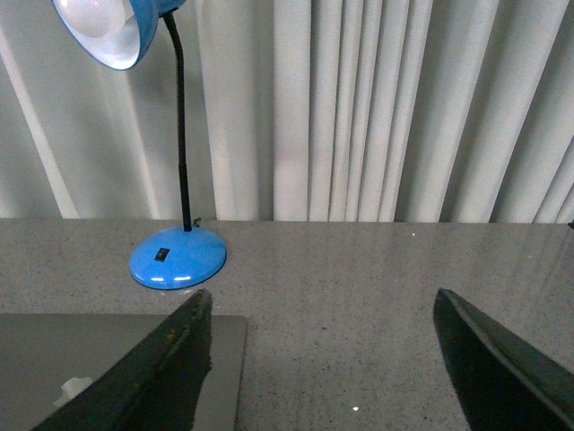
Taking depth into account, point [59, 166] and point [89, 205] are 85 millimetres apart.
The distance separating point [29, 158] and point [245, 339] is roughly 500 millimetres.
Looking through the camera, point [29, 158] is about 601 millimetres away.
When point [245, 339] and point [89, 205] are compared by distance to the camera, the closer is point [245, 339].
The z-distance from the camera to point [233, 165] is 572 millimetres.
The distance between the lens and point [29, 228] is 603 millimetres.
The scene depth at point [251, 413] is 332 millimetres.
